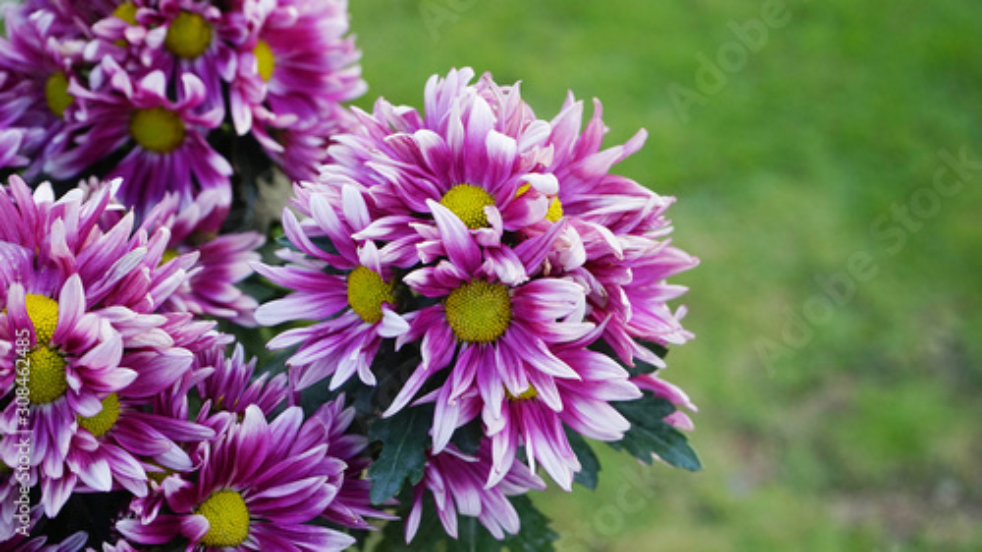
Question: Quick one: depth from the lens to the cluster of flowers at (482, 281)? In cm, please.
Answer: 43.8 centimeters.

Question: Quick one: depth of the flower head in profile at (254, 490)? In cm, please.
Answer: 44.9 centimeters.

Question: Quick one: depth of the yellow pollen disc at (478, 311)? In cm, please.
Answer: 44.2 centimeters.

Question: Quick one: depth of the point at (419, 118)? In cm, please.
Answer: 46.6 centimeters.

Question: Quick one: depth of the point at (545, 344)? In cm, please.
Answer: 43.8 centimeters.

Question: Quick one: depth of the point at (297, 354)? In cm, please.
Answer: 45.5 centimeters.

